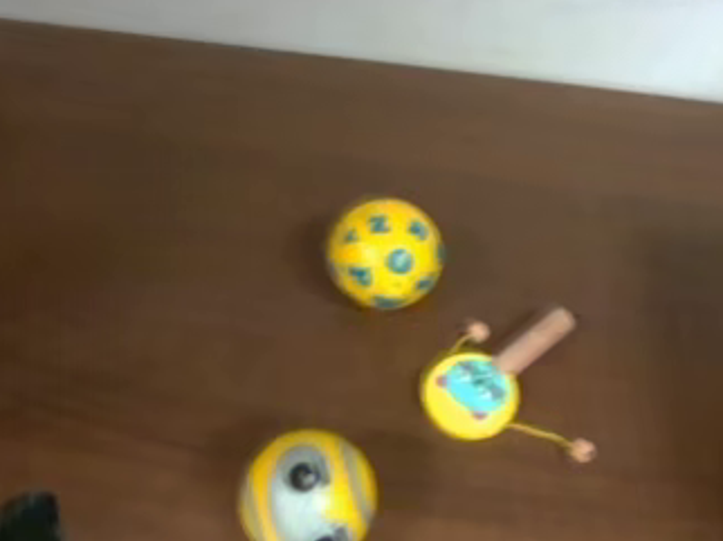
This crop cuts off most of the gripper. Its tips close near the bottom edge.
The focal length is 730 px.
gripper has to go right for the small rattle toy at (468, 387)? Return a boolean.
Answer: True
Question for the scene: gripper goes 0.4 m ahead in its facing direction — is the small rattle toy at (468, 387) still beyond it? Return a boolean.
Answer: False
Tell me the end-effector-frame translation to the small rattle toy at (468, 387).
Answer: Right 0.026 m; down 0.158 m; forward 0.252 m
